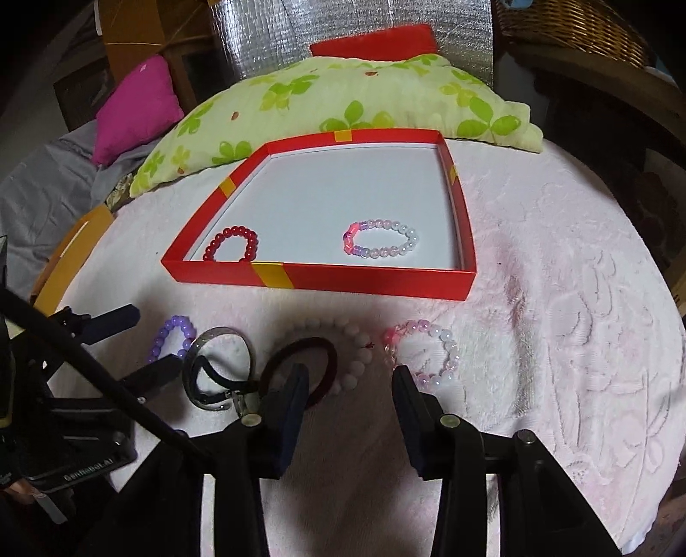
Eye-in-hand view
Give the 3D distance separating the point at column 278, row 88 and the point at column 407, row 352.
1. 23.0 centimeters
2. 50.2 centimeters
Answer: 2
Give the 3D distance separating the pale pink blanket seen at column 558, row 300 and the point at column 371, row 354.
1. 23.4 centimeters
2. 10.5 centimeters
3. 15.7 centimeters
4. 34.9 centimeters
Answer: 3
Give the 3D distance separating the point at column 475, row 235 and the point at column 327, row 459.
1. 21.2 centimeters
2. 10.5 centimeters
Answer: 1
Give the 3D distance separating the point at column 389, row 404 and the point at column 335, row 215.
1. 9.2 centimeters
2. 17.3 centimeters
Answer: 2
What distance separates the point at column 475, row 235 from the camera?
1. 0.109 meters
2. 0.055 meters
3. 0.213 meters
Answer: 3
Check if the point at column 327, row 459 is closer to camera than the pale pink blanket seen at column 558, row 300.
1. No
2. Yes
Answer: 2
